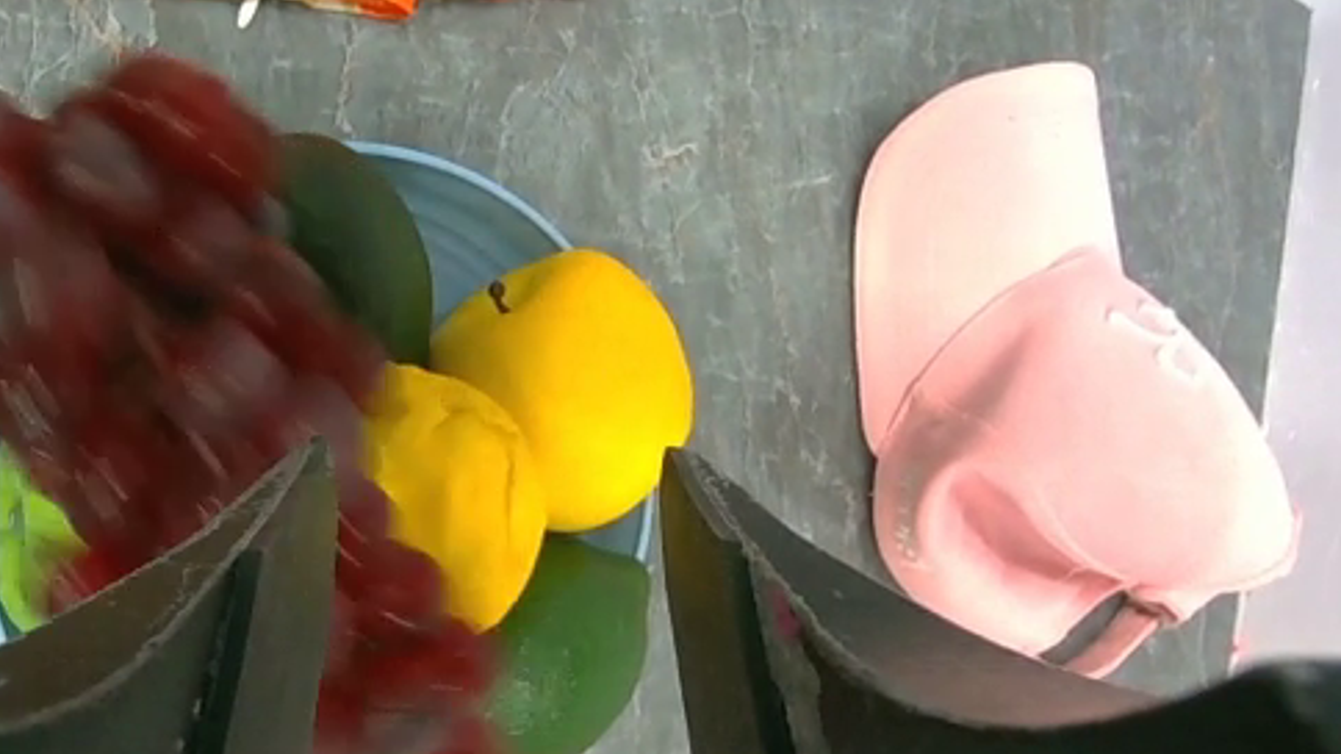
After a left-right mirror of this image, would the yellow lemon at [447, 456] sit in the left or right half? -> right
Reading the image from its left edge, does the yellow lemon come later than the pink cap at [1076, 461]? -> no
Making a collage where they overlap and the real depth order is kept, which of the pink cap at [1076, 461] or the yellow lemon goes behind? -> the pink cap
